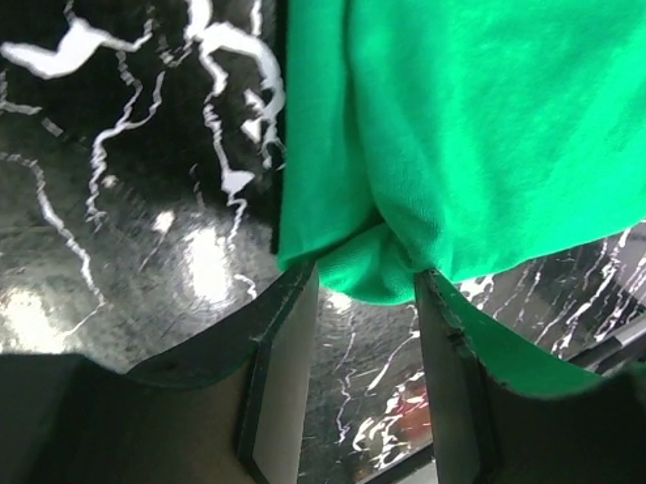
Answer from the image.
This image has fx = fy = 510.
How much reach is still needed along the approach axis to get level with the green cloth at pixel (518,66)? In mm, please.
About 40 mm.
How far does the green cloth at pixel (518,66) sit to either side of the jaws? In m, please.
Estimate: 0.042 m right.
